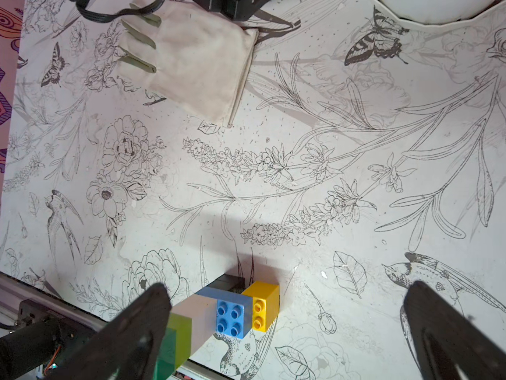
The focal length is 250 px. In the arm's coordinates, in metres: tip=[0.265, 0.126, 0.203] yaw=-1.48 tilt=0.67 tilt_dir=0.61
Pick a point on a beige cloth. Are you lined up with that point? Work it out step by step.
Beige cloth: pixel (193, 52)
Where the gripper would land if lowered straight down: (352, 223)
Gap right in the image ~ -0.217 m
Gap up in the image ~ 0.217 m
Image right, in the arm's axes = (cos(yaw), sin(yaw)) = (cos(-1.48), sin(-1.48)) = (0.091, -0.996)
Image up, in the arm's axes = (-sin(yaw), cos(yaw)) = (0.996, 0.091)
Move = gap right * image right + gap up * image up = -0.217 * (0.091, -0.996) + 0.217 * (0.996, 0.091) = (0.196, 0.236) m
Target = tip + move = (0.265, 0.126) + (0.196, 0.236) = (0.461, 0.362) m
Length of the move = sqrt(0.196**2 + 0.236**2) = 0.307 m
Lined up (within 0.02 m)? 0.307 >= 0.02, so no
